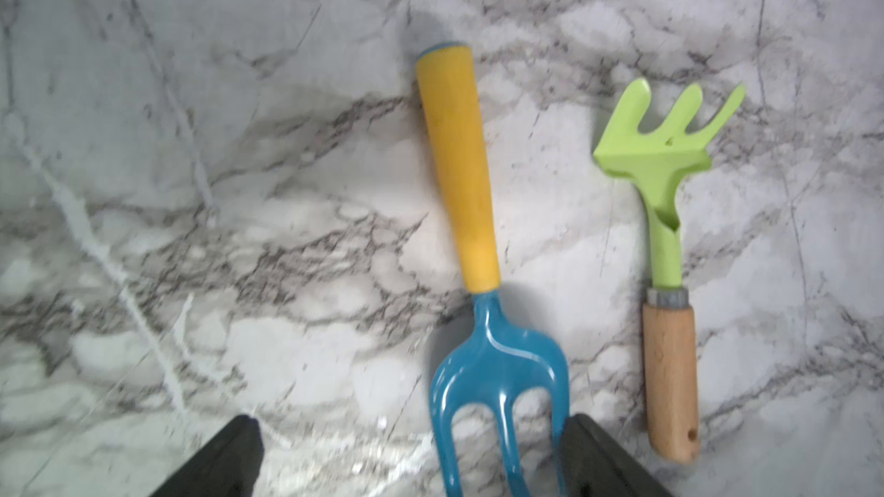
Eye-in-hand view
<question>If this image were mirrored left-to-right, would the blue fork at (458, 168) then be to the right or left of the green rake at (666, 258)?
(1) left
(2) right</question>
<answer>(2) right</answer>
<question>Which appears later when sweeping across the photo from right to left, the green rake at (666, 258) or the blue fork at (458, 168)?
(1) the blue fork
(2) the green rake</question>
<answer>(1) the blue fork</answer>
